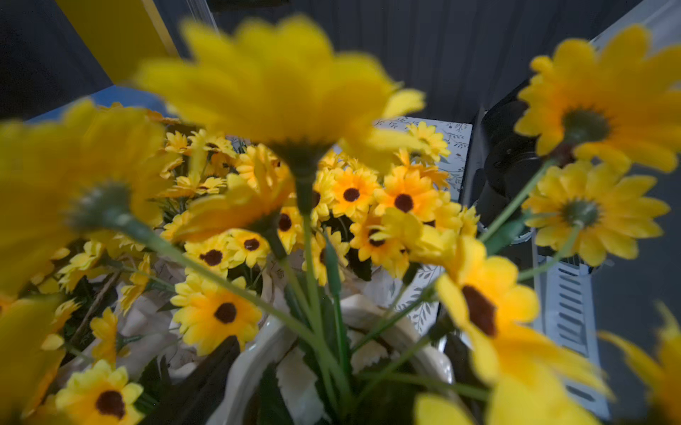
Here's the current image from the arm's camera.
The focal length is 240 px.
- From where this photo was taken, how far away is the surface at 354,209 in inches? Reply in plain English.
- The camera sees the surface at 354,209 at a depth of 5.9 inches.
- Give me the direct distance from the surface at 493,114 to the surface at 540,37. [inches] Reply in plain English.
- Between the surface at 493,114 and the surface at 540,37, the distance is 10.8 inches.
- Which of the surface at 234,306 and the surface at 540,37 is the camera farther from? Reply in plain English.
- Of the surface at 234,306 and the surface at 540,37, the one farther from the camera is the surface at 540,37.
- Estimate how far the surface at 404,210 lies from the surface at 234,306 in the physical scene. [inches] Reply in plain English.
- distance from the surface at 234,306 to the surface at 404,210 is roughly 4.2 inches
- Which one is more in the foreground, the surface at 493,114 or the surface at 181,395? Reply in plain English.
- Between the surface at 181,395 and the surface at 493,114, the nearer to the camera turns out to be the surface at 181,395.
